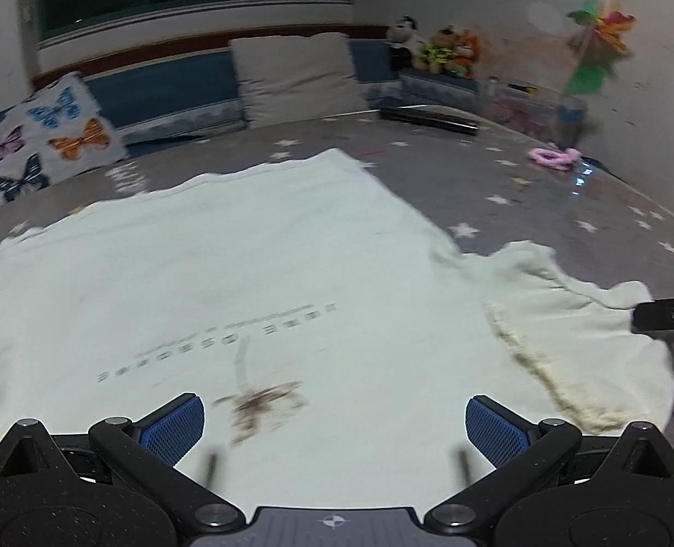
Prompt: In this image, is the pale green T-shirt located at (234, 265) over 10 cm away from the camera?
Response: yes

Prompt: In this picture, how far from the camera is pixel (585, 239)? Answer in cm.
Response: 33.1 cm

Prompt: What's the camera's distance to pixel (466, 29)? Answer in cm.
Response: 175.9 cm

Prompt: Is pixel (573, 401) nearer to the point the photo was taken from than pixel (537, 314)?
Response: yes

